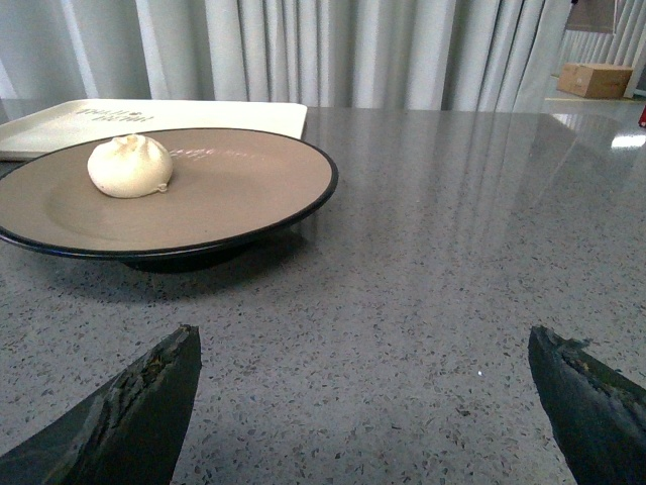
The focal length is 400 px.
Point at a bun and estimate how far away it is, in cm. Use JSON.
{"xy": [129, 167], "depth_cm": 28.0}
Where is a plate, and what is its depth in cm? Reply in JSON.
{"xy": [253, 202], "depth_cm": 29.4}
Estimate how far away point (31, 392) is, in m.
0.175
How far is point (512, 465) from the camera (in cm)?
15.1
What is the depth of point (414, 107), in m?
0.723
